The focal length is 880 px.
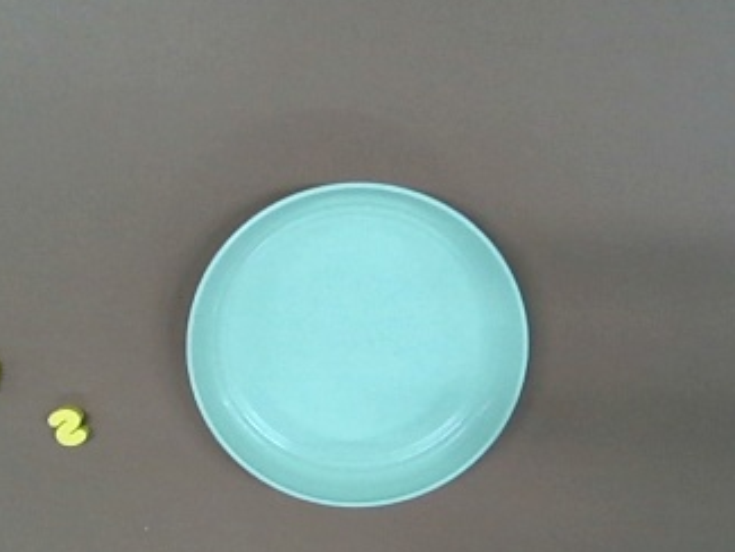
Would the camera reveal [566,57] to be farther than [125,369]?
No

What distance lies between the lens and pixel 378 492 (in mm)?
535

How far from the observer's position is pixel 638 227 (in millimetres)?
518

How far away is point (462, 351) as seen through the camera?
1.736ft

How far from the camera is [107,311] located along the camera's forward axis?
52.2cm

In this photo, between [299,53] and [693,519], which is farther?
[693,519]

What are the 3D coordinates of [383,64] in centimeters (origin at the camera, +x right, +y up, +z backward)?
(0.8, 11.5, -49.2)

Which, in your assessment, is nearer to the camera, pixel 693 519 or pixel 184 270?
pixel 184 270

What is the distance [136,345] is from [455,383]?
196mm

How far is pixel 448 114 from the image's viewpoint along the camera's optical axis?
500 mm

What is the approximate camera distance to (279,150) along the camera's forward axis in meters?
0.502

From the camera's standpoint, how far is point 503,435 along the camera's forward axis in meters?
0.547

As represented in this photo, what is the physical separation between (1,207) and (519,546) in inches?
15.16

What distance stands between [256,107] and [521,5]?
0.154 m

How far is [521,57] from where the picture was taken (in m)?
0.494

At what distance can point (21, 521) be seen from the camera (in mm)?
554

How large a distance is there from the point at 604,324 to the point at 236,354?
0.732 feet

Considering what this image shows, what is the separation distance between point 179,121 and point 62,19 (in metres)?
0.081

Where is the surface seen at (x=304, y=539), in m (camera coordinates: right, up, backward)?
(-0.042, -0.173, -0.562)

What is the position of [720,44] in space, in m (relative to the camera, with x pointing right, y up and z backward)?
(0.193, 0.126, -0.495)

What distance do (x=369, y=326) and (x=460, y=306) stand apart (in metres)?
0.055
